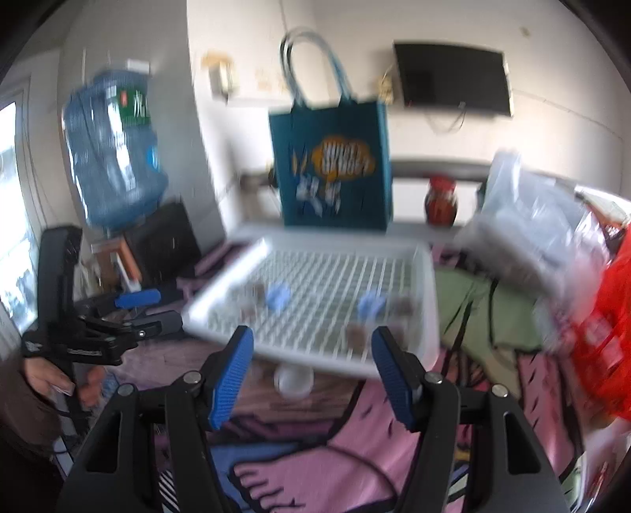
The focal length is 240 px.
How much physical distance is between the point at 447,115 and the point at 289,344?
160.7 cm

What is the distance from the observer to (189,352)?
0.931 ft

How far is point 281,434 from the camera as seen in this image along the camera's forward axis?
0.603 feet

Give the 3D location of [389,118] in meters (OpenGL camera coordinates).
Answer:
(0.490, 0.946, -1.283)

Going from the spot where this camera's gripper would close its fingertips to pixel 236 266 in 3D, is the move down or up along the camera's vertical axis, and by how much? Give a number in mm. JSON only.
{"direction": "up", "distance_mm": 36}

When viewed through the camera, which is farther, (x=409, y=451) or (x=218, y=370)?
(x=409, y=451)

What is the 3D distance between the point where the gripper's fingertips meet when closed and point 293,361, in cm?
10.7

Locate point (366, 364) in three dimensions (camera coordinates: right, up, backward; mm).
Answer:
(48, -88, -201)

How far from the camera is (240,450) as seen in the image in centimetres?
16.9

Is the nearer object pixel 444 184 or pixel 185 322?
pixel 185 322

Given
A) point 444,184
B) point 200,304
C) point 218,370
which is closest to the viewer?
point 218,370

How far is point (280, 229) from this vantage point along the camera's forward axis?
0.604m

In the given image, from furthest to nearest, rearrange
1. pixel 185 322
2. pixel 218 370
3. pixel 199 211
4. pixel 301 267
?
pixel 199 211 > pixel 301 267 > pixel 185 322 > pixel 218 370

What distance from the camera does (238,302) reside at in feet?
1.133

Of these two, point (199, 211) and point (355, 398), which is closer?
point (355, 398)

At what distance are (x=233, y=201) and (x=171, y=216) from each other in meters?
0.185

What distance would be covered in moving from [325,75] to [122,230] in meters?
1.536

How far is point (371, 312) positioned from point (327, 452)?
162mm

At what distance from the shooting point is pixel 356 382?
0.224 m

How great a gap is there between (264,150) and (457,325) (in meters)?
0.772

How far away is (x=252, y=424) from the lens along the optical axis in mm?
194

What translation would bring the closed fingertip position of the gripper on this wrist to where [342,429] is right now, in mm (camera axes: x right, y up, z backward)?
(26, -111, -52)

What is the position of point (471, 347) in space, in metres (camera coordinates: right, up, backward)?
(0.182, -0.093, -0.225)

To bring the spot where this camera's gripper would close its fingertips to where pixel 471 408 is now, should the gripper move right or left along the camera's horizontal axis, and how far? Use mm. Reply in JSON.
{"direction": "right", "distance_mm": 53}

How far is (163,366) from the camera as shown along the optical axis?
26.3 cm

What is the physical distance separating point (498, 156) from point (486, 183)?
0.197 m

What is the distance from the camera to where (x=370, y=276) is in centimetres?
36.0
